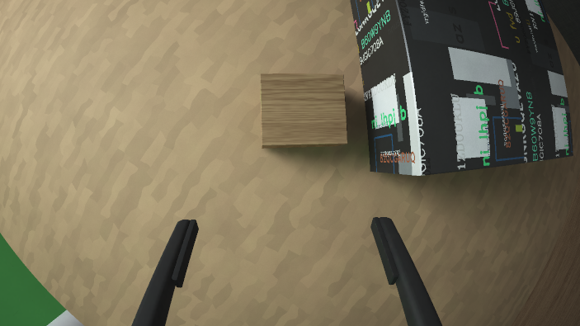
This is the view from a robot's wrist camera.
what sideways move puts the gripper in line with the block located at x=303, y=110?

Around 1.3 centimeters right.

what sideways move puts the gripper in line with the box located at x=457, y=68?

Around 11.1 centimeters right.

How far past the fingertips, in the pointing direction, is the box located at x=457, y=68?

Around 7.4 centimeters forward.

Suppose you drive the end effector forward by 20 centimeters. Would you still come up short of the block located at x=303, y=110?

nope

